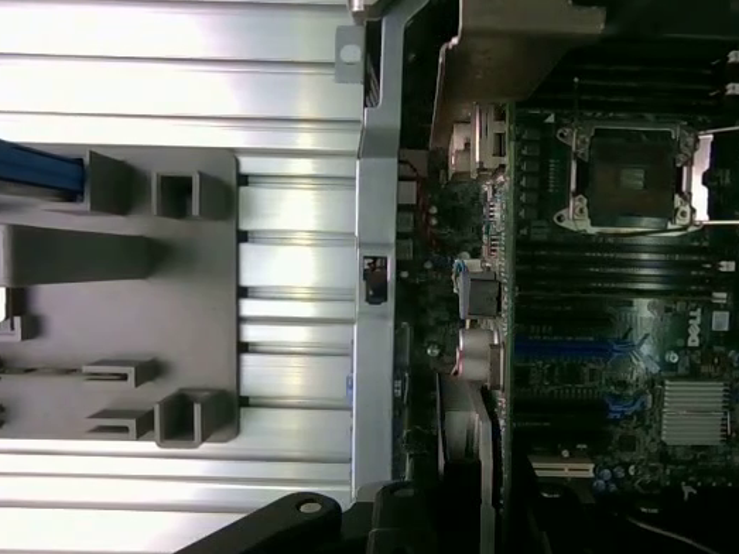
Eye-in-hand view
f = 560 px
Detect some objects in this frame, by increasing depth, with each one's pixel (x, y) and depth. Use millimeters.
silver heatsink: [693, 410]; 378 mm
blue plastic part: [530, 348]; 380 mm
blue plastic part: [618, 409]; 380 mm

